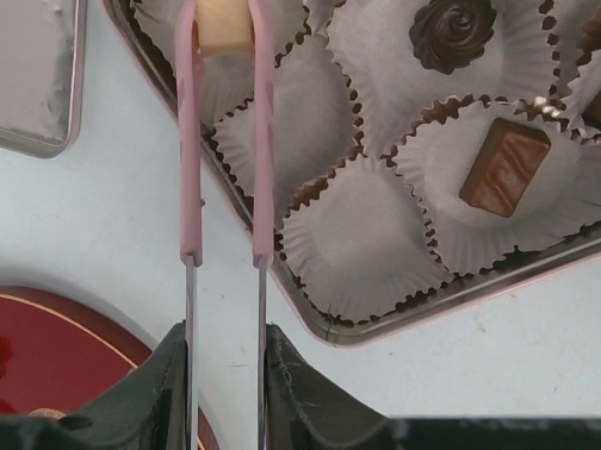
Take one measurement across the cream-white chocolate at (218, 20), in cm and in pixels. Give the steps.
Actual size ≈ 1.6 cm
Edges: (196, 20), (251, 20)
Size in pixels = 251 − 196 = 55 px
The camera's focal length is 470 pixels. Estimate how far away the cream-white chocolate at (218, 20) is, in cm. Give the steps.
Distance from the camera = focal length × actual size ÷ size in pixels = 470 × 1.6 ÷ 55 = 13.7 cm
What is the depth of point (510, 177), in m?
0.182
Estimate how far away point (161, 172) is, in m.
0.253
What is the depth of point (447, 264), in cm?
19.2
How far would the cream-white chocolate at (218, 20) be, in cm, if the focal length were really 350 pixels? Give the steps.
Distance from the camera = focal length × actual size ÷ size in pixels = 350 × 1.6 ÷ 55 = 10.2 cm
